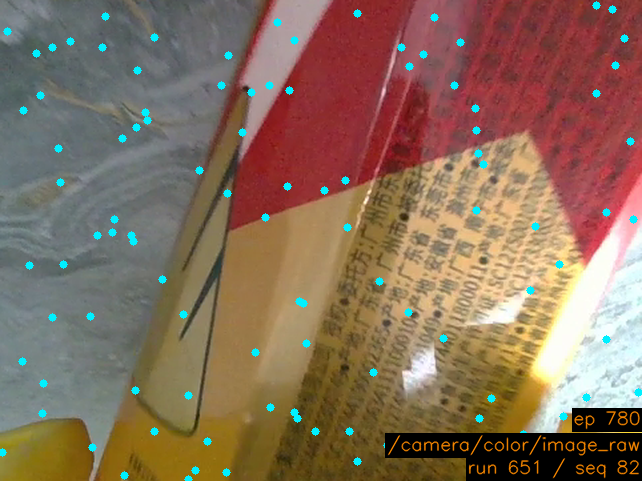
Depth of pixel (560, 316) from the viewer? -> 6.5 cm
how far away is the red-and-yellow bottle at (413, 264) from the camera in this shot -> 6.4 cm
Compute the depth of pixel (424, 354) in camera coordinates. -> 6.6 cm
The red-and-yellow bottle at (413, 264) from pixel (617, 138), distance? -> 2.8 cm
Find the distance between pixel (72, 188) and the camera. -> 11.4 cm
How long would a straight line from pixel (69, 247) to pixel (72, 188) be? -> 1.3 cm
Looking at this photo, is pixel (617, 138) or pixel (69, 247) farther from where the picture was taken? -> pixel (69, 247)
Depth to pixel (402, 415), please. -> 6.8 cm
